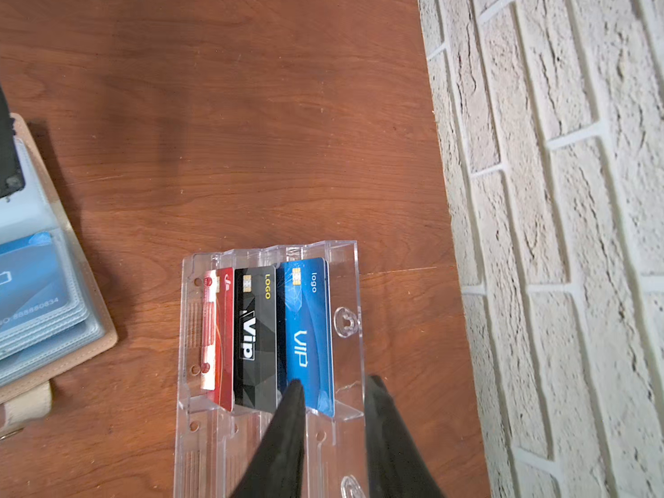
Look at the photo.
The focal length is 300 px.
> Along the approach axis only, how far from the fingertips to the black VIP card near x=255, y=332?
8.6cm
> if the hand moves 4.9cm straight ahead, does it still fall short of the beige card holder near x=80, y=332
yep
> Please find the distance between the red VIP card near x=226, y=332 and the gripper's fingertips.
14.1cm
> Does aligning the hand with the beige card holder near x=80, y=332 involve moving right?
nope
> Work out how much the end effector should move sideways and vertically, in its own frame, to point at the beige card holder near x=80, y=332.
16.3cm left and 5.4cm down
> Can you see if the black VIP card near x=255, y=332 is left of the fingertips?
yep
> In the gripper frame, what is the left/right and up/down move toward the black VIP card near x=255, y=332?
5.6cm left and 6.2cm down
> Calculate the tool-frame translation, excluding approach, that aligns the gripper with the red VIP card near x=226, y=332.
7.9cm left and 7.0cm down
